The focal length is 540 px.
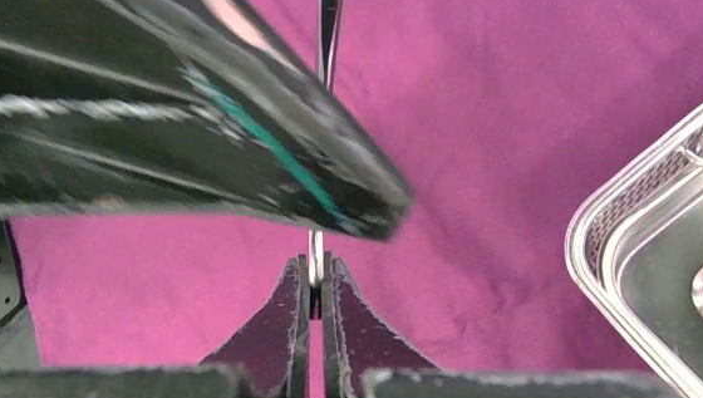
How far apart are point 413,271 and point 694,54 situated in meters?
0.184

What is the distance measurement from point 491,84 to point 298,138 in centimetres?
27.2

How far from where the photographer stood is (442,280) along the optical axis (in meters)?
0.301

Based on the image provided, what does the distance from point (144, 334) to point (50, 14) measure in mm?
341

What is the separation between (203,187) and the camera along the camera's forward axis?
8.8cm

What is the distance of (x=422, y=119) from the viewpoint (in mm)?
335

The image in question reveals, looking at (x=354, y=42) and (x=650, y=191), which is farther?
(x=354, y=42)

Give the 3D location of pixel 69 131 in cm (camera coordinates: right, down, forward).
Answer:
(-4.3, -1.0, 8.0)

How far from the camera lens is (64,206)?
0.085m

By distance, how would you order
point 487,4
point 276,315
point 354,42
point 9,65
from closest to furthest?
point 9,65, point 276,315, point 487,4, point 354,42

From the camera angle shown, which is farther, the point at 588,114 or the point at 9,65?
the point at 588,114

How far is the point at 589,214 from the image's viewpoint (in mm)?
217

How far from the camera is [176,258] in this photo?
0.376 metres

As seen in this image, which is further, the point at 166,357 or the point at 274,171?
the point at 166,357

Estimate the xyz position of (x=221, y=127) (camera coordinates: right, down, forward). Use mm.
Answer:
(-18, -10, 76)

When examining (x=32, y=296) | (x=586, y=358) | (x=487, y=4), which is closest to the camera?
(x=586, y=358)

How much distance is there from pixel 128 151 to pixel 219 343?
28.3cm

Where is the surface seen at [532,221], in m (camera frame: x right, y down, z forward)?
(0.096, 0.012, 0.292)

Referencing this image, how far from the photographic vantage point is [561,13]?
32.2 centimetres

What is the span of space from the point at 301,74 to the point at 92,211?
4.3 centimetres

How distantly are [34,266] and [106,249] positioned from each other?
0.259 feet

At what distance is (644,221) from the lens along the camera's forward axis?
0.795 feet

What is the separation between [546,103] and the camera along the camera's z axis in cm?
30.9
